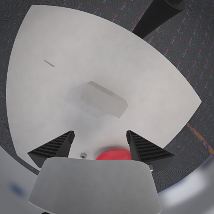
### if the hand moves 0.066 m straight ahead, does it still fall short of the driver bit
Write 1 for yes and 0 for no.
1

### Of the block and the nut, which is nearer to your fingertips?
the block

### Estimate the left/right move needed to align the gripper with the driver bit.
left 0.15 m

